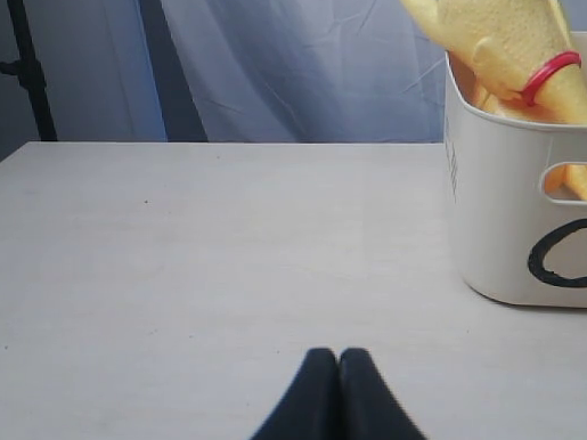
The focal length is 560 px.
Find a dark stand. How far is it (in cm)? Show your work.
Pixel: (27, 70)
Endpoints: (2, 73), (40, 62)
Span in the image = √((40 − 2)² + (73 − 62)²) = 40 px
Actual span ≈ 5.7 cm
Depth = focal length × actual span ÷ span in the image = 560 × 5.7 ÷ 40 = 79.8 cm
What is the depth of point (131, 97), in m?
1.00
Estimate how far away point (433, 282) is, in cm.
45.6
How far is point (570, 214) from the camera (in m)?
0.37
